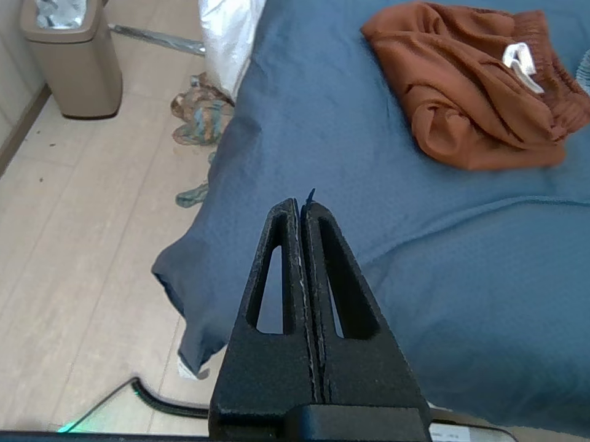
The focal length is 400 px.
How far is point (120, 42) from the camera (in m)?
1.21
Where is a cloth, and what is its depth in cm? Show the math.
Pixel: (488, 126)
Edges: (408, 117), (550, 47)
Span in the image = sqrt((550 - 408)^2 + (117 - 47)^2) = 158 px
Actual span: about 16.6 cm
Distance from the camera = focal length * actual span / span in the image = 400 * 16.6 / 158 = 42.0 cm
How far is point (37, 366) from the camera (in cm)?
81.1
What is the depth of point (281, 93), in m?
0.43
